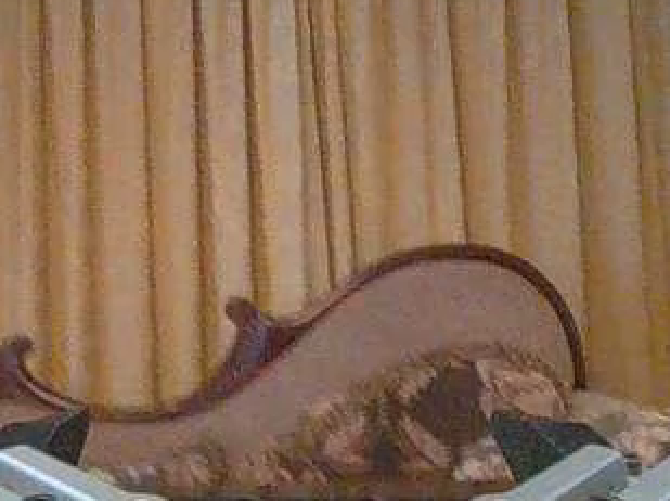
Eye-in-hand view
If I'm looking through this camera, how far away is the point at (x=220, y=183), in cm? 257.7
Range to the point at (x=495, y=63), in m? 2.664
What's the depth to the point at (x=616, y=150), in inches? 104.6
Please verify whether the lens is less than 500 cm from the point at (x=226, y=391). yes
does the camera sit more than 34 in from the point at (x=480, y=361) yes
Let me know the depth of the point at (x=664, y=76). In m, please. 2.680
